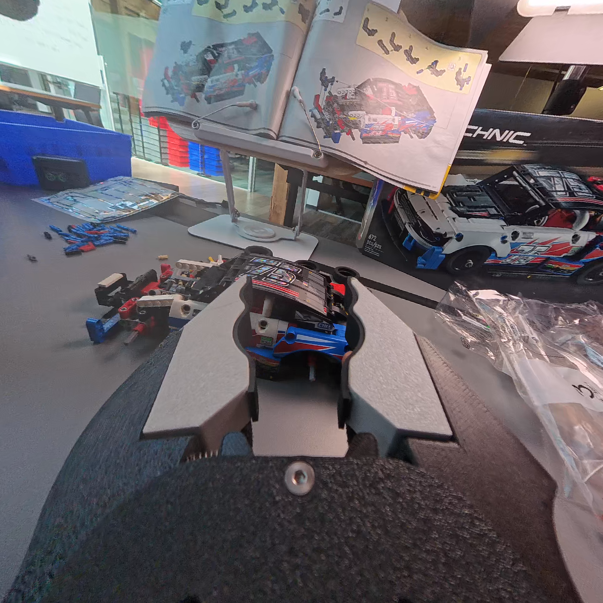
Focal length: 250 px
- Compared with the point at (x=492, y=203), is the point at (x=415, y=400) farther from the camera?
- Nope
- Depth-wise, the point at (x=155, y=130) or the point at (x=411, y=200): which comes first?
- The point at (x=411, y=200)
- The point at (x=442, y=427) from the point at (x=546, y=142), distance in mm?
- About 449 millimetres
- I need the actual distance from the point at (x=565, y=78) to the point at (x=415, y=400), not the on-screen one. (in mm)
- About 570 millimetres
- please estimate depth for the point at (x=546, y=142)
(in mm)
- About 324 millimetres
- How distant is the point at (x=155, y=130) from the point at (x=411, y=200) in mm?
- About 5626 millimetres
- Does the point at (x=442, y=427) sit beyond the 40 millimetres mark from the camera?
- Yep
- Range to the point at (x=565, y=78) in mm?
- About 361 millimetres
